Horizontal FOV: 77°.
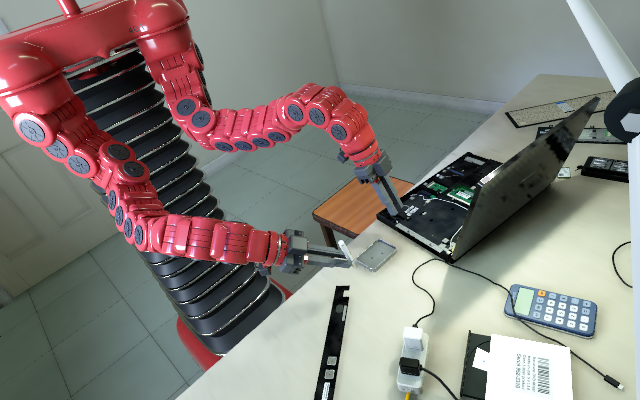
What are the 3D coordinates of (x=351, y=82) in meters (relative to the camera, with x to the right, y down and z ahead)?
(0.292, -1.089, 3.760)

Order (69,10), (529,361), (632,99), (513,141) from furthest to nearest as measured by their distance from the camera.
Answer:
(513,141) > (69,10) > (529,361) > (632,99)

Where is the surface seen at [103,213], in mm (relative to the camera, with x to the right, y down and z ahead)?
(-1475, 92, 2763)

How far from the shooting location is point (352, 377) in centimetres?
76.3

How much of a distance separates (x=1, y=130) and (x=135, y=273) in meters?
1.08

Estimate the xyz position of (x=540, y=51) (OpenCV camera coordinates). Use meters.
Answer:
(1.320, -0.889, 2.427)

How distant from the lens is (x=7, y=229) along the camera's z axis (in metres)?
2.42

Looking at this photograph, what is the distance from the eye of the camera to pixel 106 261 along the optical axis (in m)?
2.63

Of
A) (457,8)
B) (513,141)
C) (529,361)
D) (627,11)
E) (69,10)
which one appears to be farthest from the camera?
(457,8)

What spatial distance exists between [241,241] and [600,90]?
1.31 metres

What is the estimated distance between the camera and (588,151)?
3.666 feet

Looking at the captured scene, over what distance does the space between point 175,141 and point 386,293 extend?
0.85 meters

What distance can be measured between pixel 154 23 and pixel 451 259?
0.90m

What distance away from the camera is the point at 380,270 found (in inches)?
37.79

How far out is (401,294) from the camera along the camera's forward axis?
2.916 ft

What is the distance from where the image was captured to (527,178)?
858 millimetres

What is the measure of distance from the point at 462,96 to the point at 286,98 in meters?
2.42

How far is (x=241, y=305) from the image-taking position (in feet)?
5.10

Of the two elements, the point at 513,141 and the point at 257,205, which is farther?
the point at 257,205

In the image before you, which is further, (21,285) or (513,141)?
(21,285)

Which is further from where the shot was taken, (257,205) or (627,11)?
(257,205)

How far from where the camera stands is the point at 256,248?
764 millimetres

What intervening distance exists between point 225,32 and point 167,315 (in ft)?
6.66
